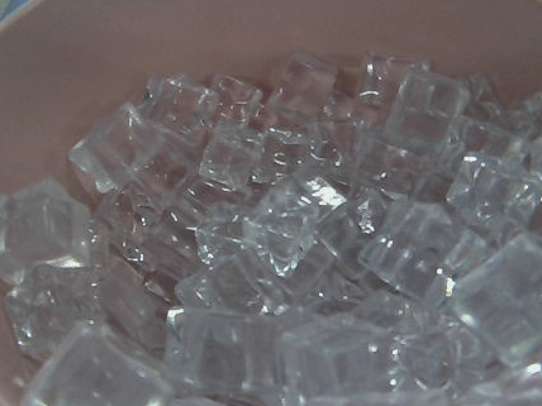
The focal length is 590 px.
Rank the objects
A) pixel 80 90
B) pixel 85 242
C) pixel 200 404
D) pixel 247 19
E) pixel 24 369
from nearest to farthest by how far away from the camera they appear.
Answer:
pixel 200 404 < pixel 24 369 < pixel 85 242 < pixel 80 90 < pixel 247 19

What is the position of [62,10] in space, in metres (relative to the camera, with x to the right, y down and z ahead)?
(-0.072, -0.067, 0.201)

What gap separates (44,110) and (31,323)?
0.081m

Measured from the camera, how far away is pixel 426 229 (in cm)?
18.4

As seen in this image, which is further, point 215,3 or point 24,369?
point 215,3

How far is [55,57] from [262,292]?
4.33 inches

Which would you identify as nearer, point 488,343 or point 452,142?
point 488,343

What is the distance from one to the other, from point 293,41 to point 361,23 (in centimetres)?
2.8

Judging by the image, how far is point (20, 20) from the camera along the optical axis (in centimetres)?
19.0

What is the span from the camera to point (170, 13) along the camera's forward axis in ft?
0.744

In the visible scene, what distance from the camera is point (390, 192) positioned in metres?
0.204

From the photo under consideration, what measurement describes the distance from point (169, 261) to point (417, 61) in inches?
4.95

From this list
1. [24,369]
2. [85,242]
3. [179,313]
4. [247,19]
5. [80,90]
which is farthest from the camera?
[247,19]

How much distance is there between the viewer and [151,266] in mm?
190

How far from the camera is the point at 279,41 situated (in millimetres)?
244

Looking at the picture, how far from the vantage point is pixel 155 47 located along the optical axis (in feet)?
0.755

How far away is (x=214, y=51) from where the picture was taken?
0.241 metres

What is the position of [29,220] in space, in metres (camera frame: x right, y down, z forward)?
(-0.072, 0.005, 0.173)

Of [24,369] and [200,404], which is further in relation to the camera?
[24,369]

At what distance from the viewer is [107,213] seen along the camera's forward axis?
208 mm

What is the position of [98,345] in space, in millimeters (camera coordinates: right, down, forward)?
(-36, 30, 122)

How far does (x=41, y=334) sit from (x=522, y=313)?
12.4 cm
